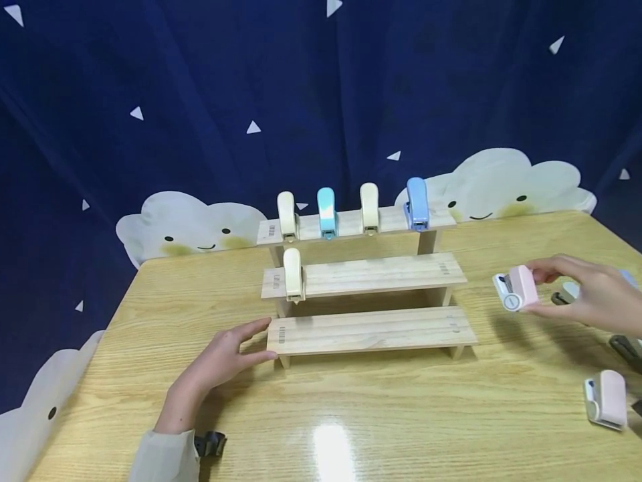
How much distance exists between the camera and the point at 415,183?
1.531ft

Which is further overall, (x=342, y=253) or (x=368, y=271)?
(x=342, y=253)

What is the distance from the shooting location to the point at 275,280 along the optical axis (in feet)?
1.63

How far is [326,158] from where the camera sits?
1.871 ft

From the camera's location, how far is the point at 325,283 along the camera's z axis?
48.2 centimetres

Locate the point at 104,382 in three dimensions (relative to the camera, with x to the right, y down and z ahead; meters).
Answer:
(-0.356, 0.260, 0.500)

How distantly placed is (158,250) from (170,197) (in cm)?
19.2

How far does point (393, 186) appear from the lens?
639 millimetres

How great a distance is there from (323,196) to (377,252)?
265 millimetres

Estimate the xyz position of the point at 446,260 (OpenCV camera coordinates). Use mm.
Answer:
(186, 32, 499)

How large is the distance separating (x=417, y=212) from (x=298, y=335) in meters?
0.26

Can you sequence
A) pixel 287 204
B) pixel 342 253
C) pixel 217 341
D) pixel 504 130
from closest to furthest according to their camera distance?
1. pixel 217 341
2. pixel 287 204
3. pixel 504 130
4. pixel 342 253

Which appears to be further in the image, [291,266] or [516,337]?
[516,337]

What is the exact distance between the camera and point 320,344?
1.542 ft

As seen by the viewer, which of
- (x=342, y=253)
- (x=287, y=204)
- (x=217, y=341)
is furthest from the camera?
(x=342, y=253)

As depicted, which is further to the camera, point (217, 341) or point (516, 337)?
point (516, 337)

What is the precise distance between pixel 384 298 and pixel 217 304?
31.8cm

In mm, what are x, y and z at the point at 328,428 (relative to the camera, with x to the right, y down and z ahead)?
(9, 272, 421)

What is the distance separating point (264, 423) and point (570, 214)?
2.457 feet

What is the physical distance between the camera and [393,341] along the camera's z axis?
18.06 inches

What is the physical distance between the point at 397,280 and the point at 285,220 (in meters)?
0.19

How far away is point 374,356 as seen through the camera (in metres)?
0.50

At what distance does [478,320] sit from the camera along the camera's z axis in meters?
0.53
